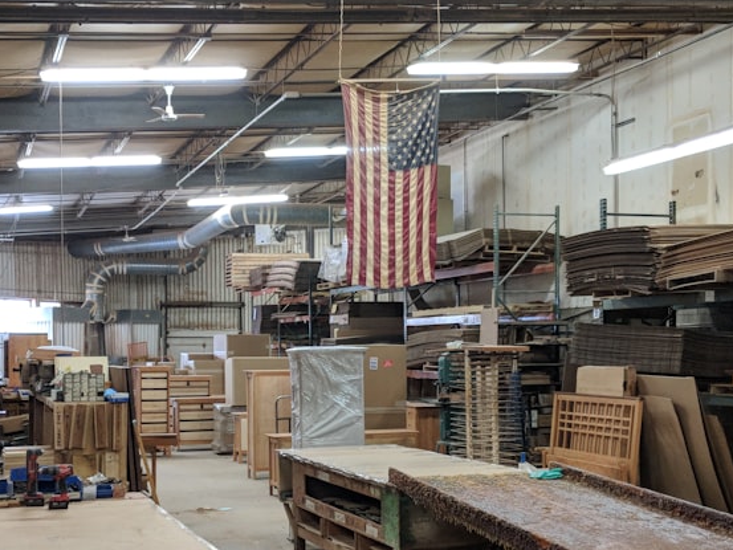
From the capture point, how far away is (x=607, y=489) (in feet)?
20.2

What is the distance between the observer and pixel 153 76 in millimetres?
9252

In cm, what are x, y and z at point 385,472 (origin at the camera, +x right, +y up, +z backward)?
(14, -150, -700)

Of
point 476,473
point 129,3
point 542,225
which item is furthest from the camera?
point 542,225

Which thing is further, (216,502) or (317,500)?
(216,502)

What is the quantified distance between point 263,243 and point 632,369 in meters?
9.82

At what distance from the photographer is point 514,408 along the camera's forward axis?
1085 centimetres

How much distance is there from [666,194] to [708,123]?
0.99 m

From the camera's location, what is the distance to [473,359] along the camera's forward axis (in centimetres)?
1044

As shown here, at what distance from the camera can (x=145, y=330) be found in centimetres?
2497

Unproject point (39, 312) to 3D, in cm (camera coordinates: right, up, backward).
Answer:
(-900, -101, -2488)

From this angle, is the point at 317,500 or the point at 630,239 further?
the point at 630,239

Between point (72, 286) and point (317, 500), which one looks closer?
point (317, 500)

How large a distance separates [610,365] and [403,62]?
497 cm

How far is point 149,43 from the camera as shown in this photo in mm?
10569

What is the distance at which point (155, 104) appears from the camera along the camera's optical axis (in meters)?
12.5

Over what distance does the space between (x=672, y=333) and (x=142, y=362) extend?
14604mm

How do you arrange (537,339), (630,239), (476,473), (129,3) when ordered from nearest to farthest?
1. (476,473)
2. (129,3)
3. (630,239)
4. (537,339)

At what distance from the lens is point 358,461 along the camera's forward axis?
7.82 meters

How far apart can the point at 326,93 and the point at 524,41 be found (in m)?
3.01

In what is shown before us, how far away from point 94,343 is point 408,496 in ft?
65.3

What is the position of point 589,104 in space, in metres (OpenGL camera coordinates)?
(3.02, 2.32, -13.35)

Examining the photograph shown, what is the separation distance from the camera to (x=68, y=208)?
2136cm
